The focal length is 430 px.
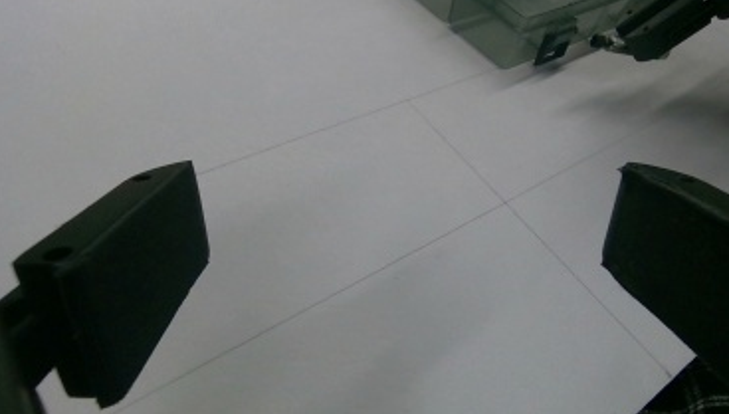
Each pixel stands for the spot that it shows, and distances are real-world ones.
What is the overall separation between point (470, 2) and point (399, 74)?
0.073m

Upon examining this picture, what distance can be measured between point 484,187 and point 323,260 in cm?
9.9

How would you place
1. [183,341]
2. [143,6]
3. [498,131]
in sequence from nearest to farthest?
1. [183,341]
2. [498,131]
3. [143,6]

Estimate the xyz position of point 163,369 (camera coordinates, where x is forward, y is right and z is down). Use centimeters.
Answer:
(16.4, -7.7, 6.2)

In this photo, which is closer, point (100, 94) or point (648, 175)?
point (648, 175)

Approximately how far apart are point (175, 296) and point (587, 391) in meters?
0.167

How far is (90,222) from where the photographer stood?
0.069 metres

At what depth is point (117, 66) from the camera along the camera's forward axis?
0.267 meters

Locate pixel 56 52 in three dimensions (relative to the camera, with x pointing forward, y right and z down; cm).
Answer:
(26.9, -18.8, -9.5)

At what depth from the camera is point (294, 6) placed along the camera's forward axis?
0.326 m

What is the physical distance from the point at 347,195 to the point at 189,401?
116 mm

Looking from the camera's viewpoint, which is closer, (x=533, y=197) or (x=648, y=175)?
(x=648, y=175)

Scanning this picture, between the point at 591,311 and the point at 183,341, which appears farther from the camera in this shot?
the point at 591,311

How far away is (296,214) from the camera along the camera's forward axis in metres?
0.213

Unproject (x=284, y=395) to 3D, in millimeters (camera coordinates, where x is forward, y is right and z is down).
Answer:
(162, -30, 72)

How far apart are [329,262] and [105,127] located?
0.480 feet

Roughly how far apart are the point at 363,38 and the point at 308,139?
0.361ft

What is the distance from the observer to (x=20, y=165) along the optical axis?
0.216 m

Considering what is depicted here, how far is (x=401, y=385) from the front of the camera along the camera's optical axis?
0.168m

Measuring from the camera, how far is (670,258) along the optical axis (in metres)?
0.073

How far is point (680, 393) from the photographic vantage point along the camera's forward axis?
0.581 feet

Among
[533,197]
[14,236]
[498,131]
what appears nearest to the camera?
[14,236]

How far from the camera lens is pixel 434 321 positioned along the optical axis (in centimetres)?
18.5
